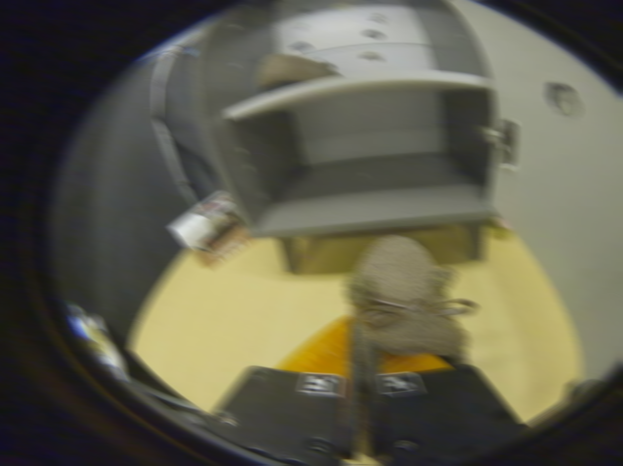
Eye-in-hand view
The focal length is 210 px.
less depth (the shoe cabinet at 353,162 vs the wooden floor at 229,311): The wooden floor
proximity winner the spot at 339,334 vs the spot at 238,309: The spot at 339,334
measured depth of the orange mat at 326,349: 0.095 m
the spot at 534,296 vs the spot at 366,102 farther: The spot at 366,102
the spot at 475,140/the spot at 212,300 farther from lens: The spot at 212,300
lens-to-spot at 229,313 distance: 0.348 m
